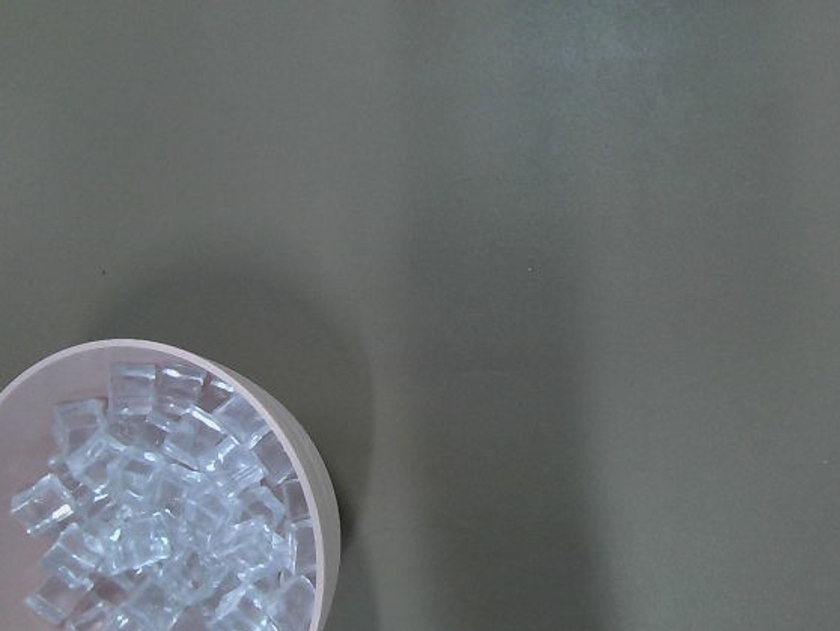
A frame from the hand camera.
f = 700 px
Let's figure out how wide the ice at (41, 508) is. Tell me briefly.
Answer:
To grasp the ice at (41, 508), the gripper must open about 2.9 centimetres.
